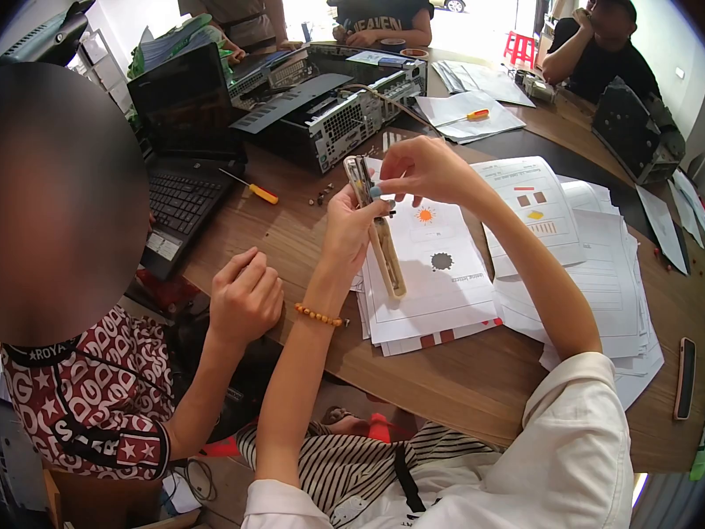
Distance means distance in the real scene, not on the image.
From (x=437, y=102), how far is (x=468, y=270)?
0.405 m

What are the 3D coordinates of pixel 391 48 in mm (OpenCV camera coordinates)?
(131, -705, 675)

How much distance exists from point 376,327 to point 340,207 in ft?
0.451

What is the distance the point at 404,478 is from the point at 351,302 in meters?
0.338

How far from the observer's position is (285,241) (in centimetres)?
38.3

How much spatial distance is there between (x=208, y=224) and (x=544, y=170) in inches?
22.14

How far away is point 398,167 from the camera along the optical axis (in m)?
0.289

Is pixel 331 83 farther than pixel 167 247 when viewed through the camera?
Yes

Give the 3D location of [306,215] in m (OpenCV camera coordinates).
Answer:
(-0.069, -0.072, 0.398)

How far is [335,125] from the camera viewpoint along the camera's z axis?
0.380 metres

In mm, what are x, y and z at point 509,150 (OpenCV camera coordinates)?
(303, -220, 427)

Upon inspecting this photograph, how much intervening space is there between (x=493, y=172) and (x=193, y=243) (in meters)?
0.502

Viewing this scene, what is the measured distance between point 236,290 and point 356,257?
0.433 feet

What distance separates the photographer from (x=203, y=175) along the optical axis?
0.461 metres

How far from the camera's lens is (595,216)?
0.919ft

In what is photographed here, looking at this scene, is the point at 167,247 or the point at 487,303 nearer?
the point at 487,303

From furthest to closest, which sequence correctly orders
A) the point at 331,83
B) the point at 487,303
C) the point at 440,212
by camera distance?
the point at 331,83, the point at 440,212, the point at 487,303

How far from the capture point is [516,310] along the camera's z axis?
28.1 centimetres

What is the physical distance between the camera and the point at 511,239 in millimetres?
217

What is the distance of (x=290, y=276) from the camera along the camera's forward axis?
352mm

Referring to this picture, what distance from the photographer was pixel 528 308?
279 mm

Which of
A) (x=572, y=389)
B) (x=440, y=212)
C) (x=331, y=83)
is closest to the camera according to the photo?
(x=572, y=389)
